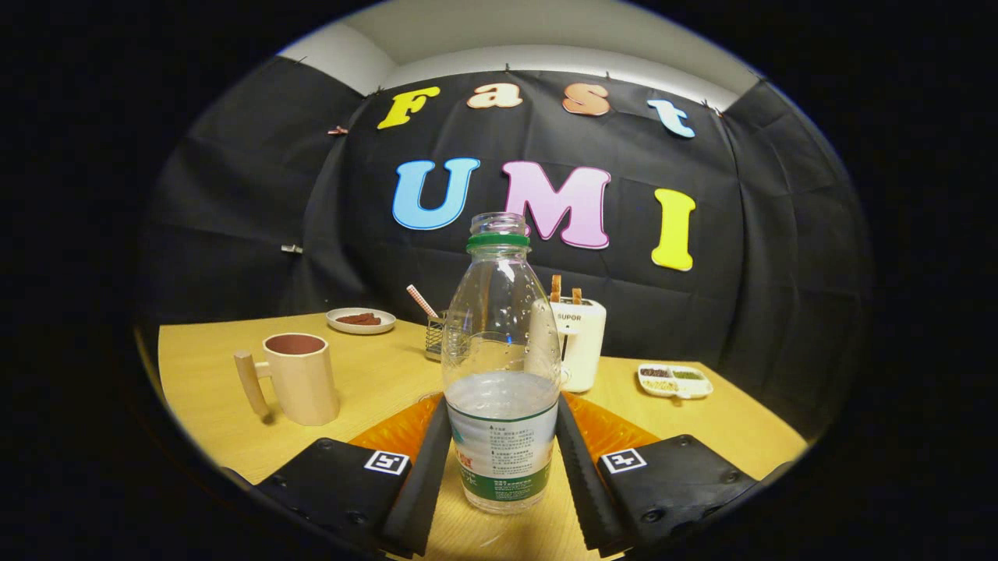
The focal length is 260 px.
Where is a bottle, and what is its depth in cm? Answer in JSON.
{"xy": [500, 353], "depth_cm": 10.3}
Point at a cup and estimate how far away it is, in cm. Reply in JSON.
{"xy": [296, 367], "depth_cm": 18.1}
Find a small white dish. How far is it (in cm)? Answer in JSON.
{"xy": [365, 329], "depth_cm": 55.9}
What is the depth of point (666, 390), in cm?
33.6
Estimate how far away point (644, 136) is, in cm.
68.2
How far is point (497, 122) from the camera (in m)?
0.77
